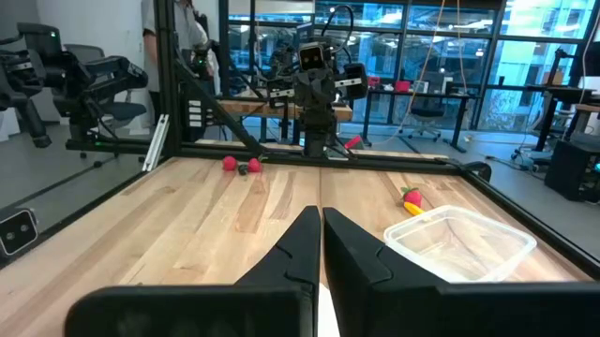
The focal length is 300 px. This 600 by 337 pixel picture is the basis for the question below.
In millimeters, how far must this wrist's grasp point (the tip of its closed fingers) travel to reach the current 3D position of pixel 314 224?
22

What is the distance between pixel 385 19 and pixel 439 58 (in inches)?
37.20

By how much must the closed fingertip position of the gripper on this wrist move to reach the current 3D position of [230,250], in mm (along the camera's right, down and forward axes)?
(-103, 96, 302)

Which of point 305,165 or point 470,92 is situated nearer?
point 305,165

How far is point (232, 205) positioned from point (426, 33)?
454.5 centimetres

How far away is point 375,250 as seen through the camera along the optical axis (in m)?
0.071

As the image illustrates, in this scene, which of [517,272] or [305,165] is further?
[305,165]

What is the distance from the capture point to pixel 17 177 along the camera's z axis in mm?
2457

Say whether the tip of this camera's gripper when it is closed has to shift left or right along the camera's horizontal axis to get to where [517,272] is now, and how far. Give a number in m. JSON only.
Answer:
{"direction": "right", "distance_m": 0.275}

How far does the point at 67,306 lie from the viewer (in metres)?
0.302

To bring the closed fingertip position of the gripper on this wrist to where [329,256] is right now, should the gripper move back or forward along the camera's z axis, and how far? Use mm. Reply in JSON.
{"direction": "back", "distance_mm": 18}

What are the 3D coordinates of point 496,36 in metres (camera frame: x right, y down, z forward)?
(2.740, -1.786, 4.172)

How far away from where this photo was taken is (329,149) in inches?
31.30

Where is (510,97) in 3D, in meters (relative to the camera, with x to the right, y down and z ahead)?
(3.099, -0.996, 4.409)

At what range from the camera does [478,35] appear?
4197mm

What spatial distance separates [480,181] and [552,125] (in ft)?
13.809

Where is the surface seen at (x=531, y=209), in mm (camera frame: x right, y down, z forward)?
(2035, 379, 2637)

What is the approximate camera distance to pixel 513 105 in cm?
443.4

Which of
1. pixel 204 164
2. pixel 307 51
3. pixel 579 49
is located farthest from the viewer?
pixel 579 49

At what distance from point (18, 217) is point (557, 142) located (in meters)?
4.066

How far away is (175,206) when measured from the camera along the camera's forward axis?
0.520 m

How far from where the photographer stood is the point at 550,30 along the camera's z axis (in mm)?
4087

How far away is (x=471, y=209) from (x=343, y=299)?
0.587 meters

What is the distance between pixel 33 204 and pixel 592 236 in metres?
3.989

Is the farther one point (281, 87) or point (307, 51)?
point (281, 87)

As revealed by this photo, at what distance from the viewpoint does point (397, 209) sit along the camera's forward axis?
1.838 feet

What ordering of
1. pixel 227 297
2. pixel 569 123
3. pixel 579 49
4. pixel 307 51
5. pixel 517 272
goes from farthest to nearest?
pixel 579 49 → pixel 569 123 → pixel 307 51 → pixel 517 272 → pixel 227 297
